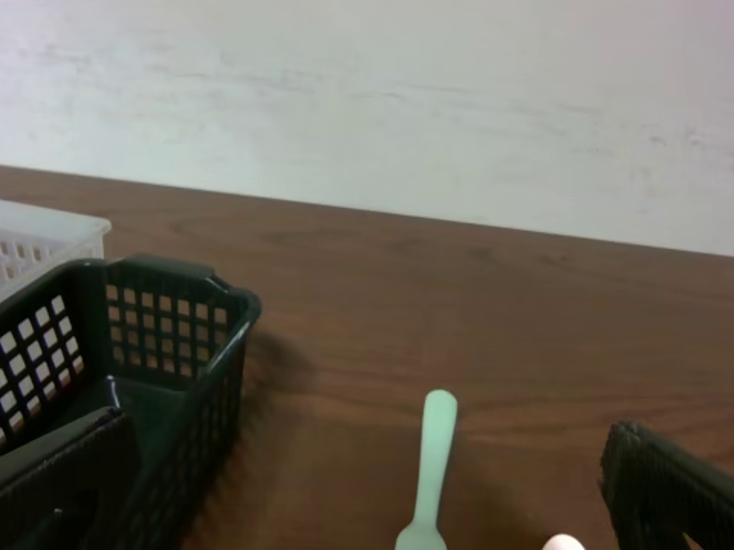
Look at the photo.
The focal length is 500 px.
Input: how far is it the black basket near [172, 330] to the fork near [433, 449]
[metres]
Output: 0.186
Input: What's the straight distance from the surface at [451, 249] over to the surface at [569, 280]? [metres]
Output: 0.127
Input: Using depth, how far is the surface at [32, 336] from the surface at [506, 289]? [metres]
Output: 0.390
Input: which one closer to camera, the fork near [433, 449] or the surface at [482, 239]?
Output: fork near [433, 449]
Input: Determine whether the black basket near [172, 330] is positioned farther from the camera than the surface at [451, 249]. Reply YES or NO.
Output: NO
